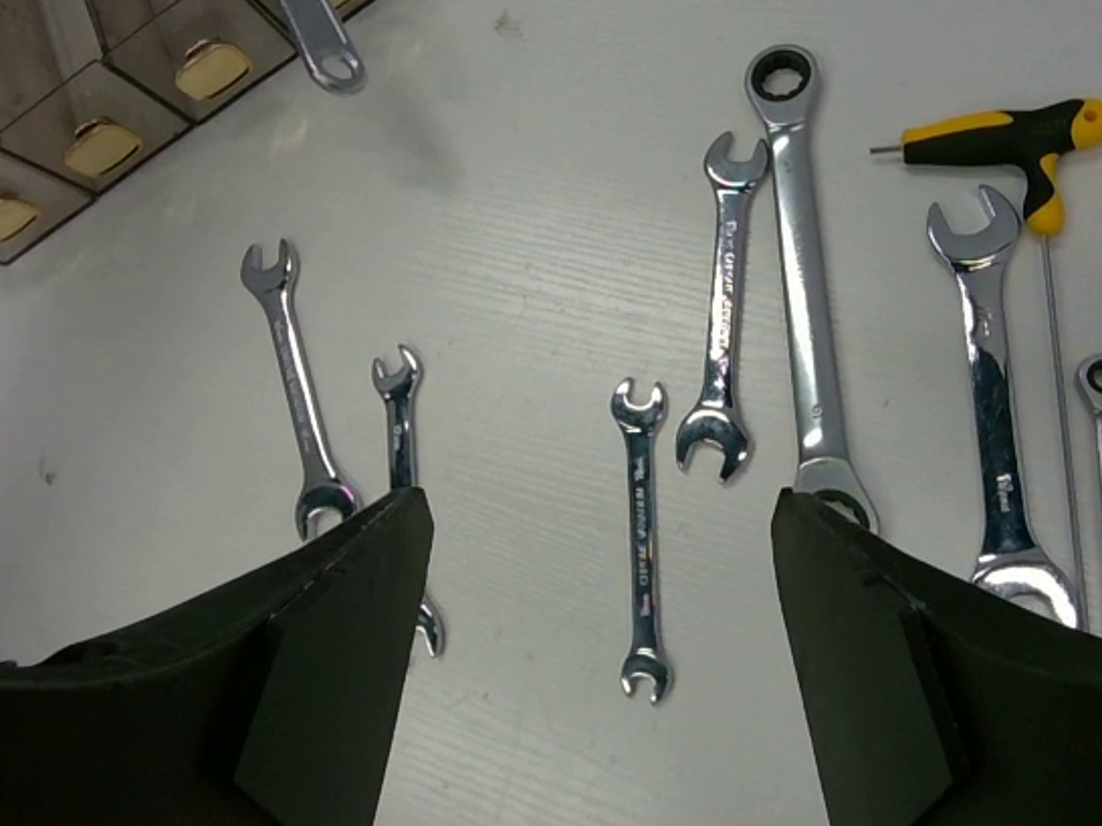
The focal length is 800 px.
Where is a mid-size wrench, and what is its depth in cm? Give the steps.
Location: (1014, 566)
Edges: (971, 235), (1025, 596)
Span in the image = √((1025 − 971)² + (596 − 235)²) = 365 px
Real span ≈ 14.1 cm
Distance = focal length × real span / span in the image = 800 × 14.1 / 365 = 30.9 cm
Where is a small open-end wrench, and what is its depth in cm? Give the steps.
Location: (646, 661)
Edges: (638, 406), (646, 677)
Span in the image = √((646 − 638)² + (677 − 406)²) = 271 px
Real span ≈ 11.2 cm
Distance = focal length × real span / span in the image = 800 × 11.2 / 271 = 33.1 cm
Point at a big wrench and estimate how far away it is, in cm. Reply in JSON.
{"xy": [327, 491], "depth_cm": 38.4}
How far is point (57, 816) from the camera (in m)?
0.056
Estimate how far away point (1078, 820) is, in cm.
5.7
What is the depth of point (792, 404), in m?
0.329
